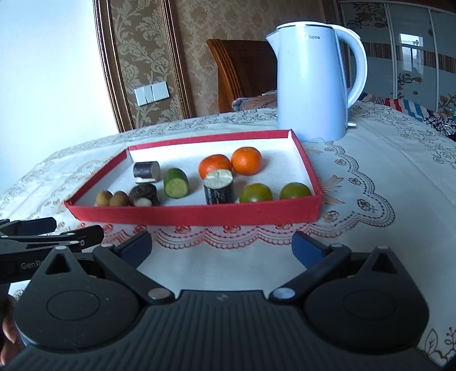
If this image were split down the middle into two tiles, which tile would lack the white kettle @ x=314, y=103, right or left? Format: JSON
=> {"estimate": "left"}
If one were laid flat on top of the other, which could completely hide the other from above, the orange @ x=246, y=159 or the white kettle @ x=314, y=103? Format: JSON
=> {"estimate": "the white kettle"}
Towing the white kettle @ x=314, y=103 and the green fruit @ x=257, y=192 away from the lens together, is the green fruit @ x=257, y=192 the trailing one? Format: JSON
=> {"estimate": "yes"}
